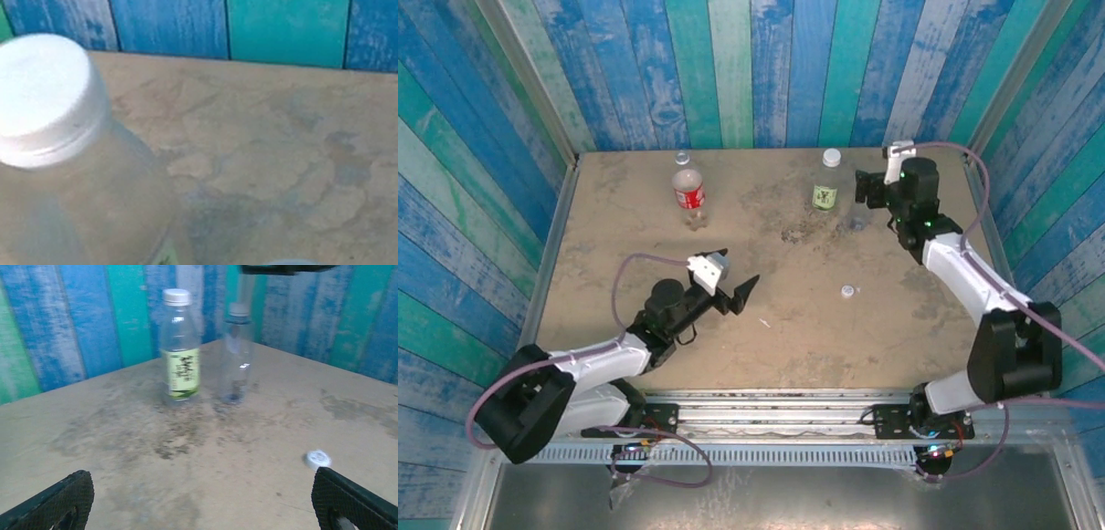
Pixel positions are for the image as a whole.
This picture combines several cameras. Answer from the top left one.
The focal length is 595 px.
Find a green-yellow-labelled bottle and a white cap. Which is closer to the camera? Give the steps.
Green-yellow-labelled bottle: at (97, 252), depth ~ 21.0 cm
White cap: at (36, 99), depth ~ 17.5 cm
Compare the depths: 17.5 < 21.0
Closer to the camera: white cap
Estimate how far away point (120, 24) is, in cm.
49.0
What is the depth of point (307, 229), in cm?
37.4
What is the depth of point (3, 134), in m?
0.170
